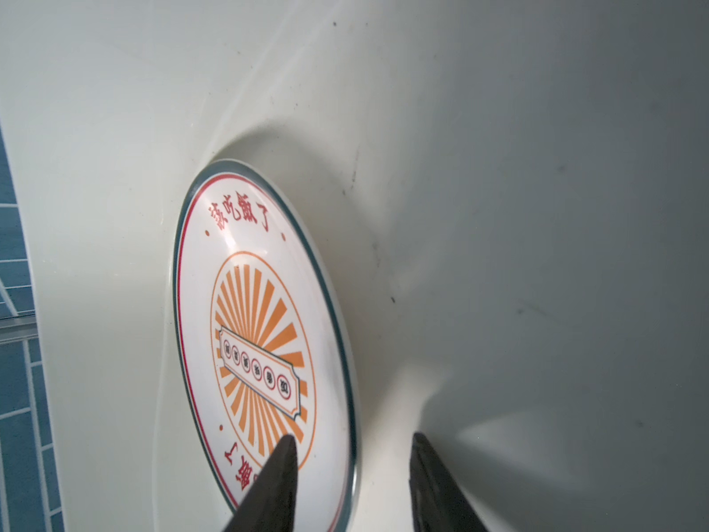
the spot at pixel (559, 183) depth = 6.2 cm
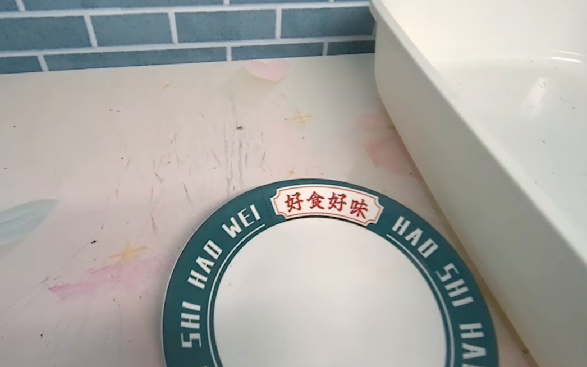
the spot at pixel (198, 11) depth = 41.4 cm
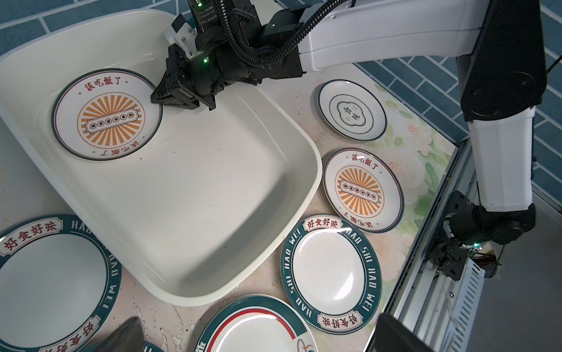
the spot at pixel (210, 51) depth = 33.8 cm
